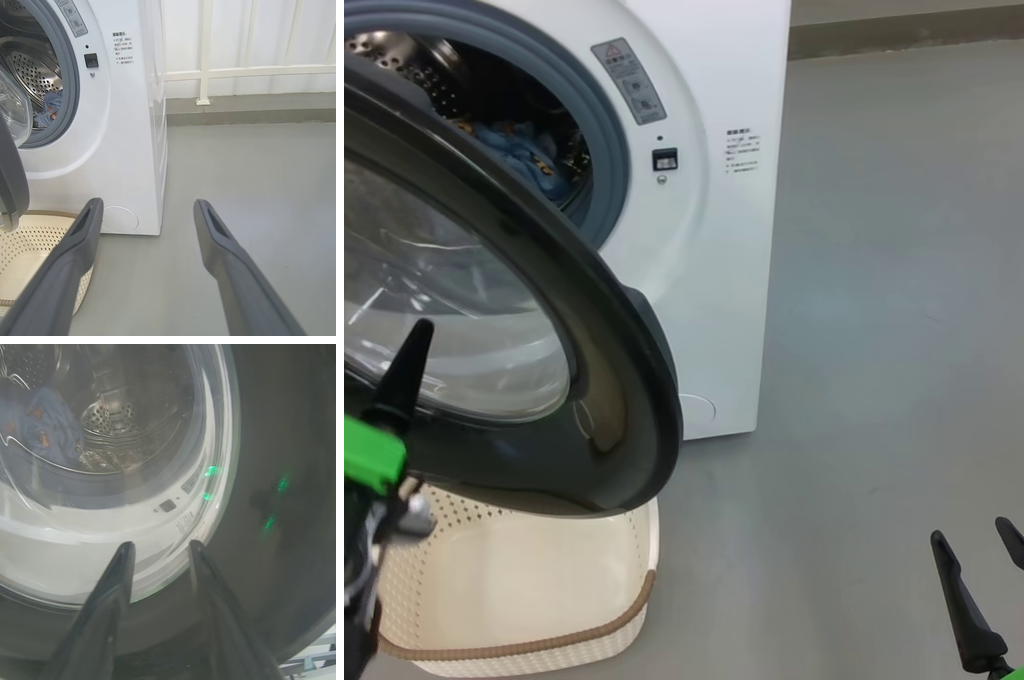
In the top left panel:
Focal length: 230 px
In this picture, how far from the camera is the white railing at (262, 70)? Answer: About 119.2 centimetres from the camera.
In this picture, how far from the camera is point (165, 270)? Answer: About 54.6 centimetres from the camera.
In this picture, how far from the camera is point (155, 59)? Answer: About 48.5 centimetres from the camera.
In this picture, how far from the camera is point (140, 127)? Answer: About 43.2 centimetres from the camera.
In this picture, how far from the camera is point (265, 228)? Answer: About 65.4 centimetres from the camera.
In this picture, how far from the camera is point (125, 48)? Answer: About 35.4 centimetres from the camera.
